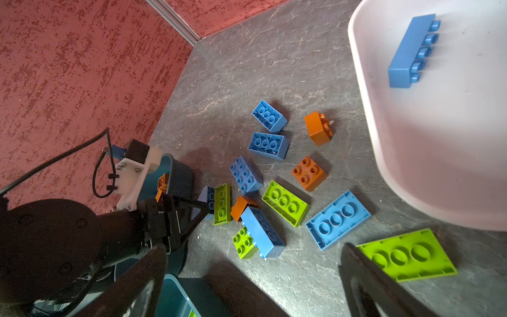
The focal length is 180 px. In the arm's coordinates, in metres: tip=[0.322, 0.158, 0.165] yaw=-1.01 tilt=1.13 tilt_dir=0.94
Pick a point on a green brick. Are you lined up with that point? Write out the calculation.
Green brick: at (411, 256)
Where the gripper would land if it went straight down: (331, 259)
Error right in the image ≈ 0.070 m
Error up in the image ≈ 0.001 m
Image right, in the arm's axes = (cos(yaw), sin(yaw)) = (cos(-1.01), sin(-1.01)) = (0.532, -0.847)
Image up, in the arm's axes = (-sin(yaw), cos(yaw)) = (0.847, 0.532)
Move = error right * image right + error up * image up = 0.070 * (0.532, -0.847) + 0.001 * (0.847, 0.532) = (0.038, -0.059) m
Goal = tip + move = (0.322, 0.158) + (0.038, -0.059) = (0.360, 0.099) m
Length of the move = sqrt(0.038^2 + (-0.059)^2) = 0.070 m
Lined up (within 0.02 m)? 0.070 >= 0.02, so no
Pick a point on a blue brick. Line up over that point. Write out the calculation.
Blue brick: at (346, 214)
Where the gripper would land if it went straight down: (331, 259)
Error right in the image ≈ 0.028 m
Error up in the image ≈ 0.040 m
Image right, in the arm's axes = (cos(yaw), sin(yaw)) = (cos(-1.01), sin(-1.01)) = (0.532, -0.847)
Image up, in the arm's axes = (-sin(yaw), cos(yaw)) = (0.847, 0.532)
Move = error right * image right + error up * image up = 0.028 * (0.532, -0.847) + 0.040 * (0.847, 0.532) = (0.049, -0.002) m
Goal = tip + move = (0.322, 0.158) + (0.049, -0.002) = (0.371, 0.156) m
Length of the move = sqrt(0.049^2 + (-0.002)^2) = 0.049 m
Lined up before the move (within 0.02 m)? 0.049 >= 0.02, so no
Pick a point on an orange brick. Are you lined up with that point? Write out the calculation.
Orange brick: at (309, 174)
Where the gripper would land if it went straight down: (331, 259)
Error right in the image ≈ -0.001 m
Error up in the image ≈ 0.088 m
Image right, in the arm's axes = (cos(yaw), sin(yaw)) = (cos(-1.01), sin(-1.01)) = (0.532, -0.847)
Image up, in the arm's axes = (-sin(yaw), cos(yaw)) = (0.847, 0.532)
Move = error right * image right + error up * image up = -0.001 * (0.532, -0.847) + 0.088 * (0.847, 0.532) = (0.074, 0.048) m
Goal = tip + move = (0.322, 0.158) + (0.074, 0.048) = (0.396, 0.206) m
Length of the move = sqrt(0.074^2 + 0.048^2) = 0.088 m
Lined up (within 0.02 m)? 0.088 >= 0.02, so no
